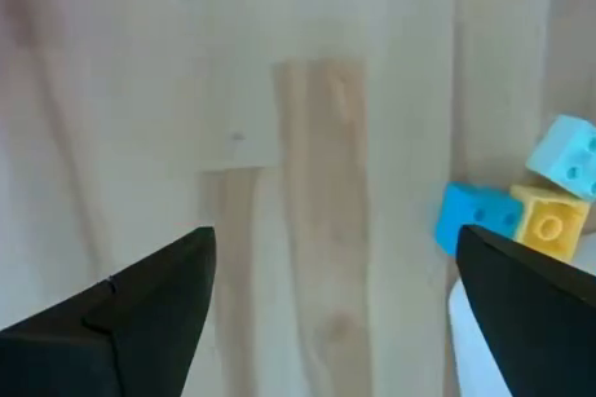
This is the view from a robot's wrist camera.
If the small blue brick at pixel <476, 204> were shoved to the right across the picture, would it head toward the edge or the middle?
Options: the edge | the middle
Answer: the edge
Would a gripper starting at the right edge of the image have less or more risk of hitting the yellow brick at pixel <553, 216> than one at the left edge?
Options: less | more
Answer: more
